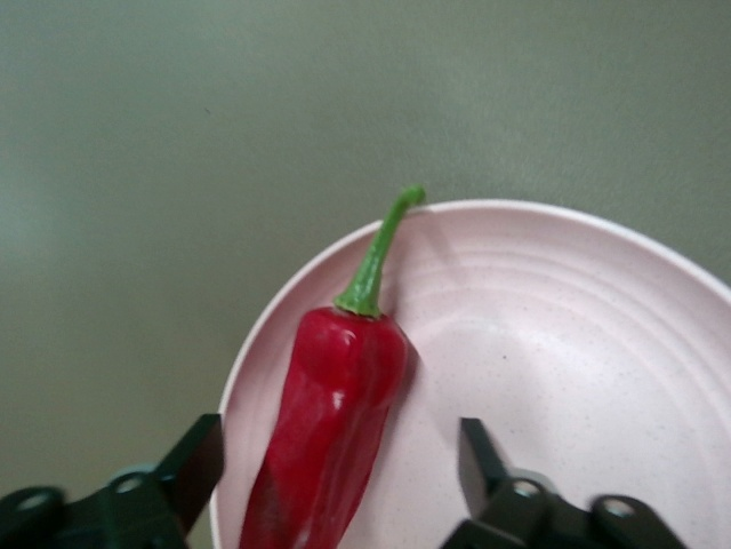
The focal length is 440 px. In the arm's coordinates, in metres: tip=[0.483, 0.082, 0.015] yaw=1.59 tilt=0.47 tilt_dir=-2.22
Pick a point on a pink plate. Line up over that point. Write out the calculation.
Pink plate: at (570, 343)
Going straight down, the gripper lands at: (341, 447)
Gap right in the image ≈ 0.083 m
Gap up in the image ≈ 0.035 m
Image right, in the arm's axes = (cos(yaw), sin(yaw)) = (cos(1.59), sin(1.59)) = (-0.019, 1.000)
Image up, in the arm's axes = (-sin(yaw), cos(yaw)) = (-1.000, -0.019)
Move = gap right × image right + gap up × image up = 0.083 × (-0.019, 1.000) + 0.035 × (-1.000, -0.019) = (-0.037, 0.082) m
Goal = tip + move = (0.483, 0.082) + (-0.037, 0.082) = (0.446, 0.164) m
Length of the move = √((-0.037)² + 0.082²) = 0.090 m
Already lined up (within 0.02 m)? 0.090 ≥ 0.02, so no
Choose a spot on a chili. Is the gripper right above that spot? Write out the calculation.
Chili: at (338, 400)
Going straight down, the gripper lands at: (341, 447)
Gap right in the image ≈ 0.010 m
Gap up in the image ≈ 0.019 m
Image right, in the arm's axes = (cos(yaw), sin(yaw)) = (cos(1.59), sin(1.59)) = (-0.019, 1.000)
Image up, in the arm's axes = (-sin(yaw), cos(yaw)) = (-1.000, -0.019)
Move = gap right × image right + gap up × image up = 0.010 × (-0.019, 1.000) + 0.019 × (-1.000, -0.019) = (-0.019, 0.010) m
Goal = tip + move = (0.483, 0.082) + (-0.019, 0.010) = (0.464, 0.092) m
Length of the move = √((-0.019)² + 0.010²) = 0.021 m
Lined up (within 0.02 m)? 0.021 ≥ 0.02, so no
